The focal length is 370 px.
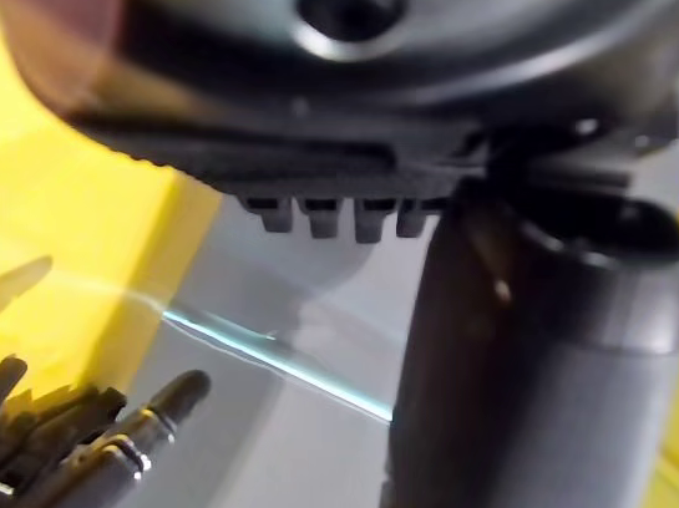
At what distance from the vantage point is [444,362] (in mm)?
59

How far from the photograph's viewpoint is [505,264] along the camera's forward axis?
4.9cm

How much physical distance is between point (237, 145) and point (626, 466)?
0.067 metres

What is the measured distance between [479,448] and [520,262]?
2.8 cm

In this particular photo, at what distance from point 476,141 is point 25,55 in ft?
0.188

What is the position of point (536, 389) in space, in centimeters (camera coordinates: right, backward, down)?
(2.5, -4.5, 1.7)

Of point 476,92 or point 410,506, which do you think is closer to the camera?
point 476,92

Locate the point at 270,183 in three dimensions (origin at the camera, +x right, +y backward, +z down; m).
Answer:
(-0.013, -0.071, -0.013)

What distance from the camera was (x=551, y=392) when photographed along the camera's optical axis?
0.044 metres

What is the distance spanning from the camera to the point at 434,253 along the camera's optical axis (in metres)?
0.065

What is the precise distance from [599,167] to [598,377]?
0.027 m

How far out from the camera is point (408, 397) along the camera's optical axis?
7.0 centimetres

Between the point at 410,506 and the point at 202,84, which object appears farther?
the point at 410,506

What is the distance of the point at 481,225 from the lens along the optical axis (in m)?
0.054

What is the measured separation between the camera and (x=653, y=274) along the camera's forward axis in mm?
41

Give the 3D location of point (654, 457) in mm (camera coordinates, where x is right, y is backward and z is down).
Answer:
(43, -48, 28)

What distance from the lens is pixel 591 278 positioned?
4.2cm

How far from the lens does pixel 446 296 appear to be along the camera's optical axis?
5.9 centimetres

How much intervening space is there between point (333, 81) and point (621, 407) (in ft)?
0.172
